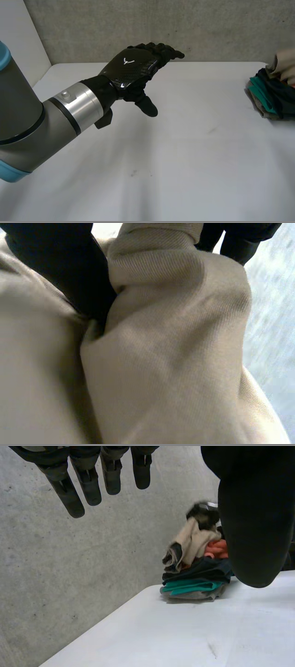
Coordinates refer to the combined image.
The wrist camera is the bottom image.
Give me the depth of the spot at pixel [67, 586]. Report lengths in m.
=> Its depth is about 0.684 metres.
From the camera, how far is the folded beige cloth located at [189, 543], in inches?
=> 23.0 inches from the camera.
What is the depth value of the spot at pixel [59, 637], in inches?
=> Close to 24.8 inches.
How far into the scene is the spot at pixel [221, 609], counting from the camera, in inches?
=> Roughly 20.3 inches.
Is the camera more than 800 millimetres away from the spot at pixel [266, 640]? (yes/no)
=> No
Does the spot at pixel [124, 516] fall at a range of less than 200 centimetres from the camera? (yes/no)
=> Yes
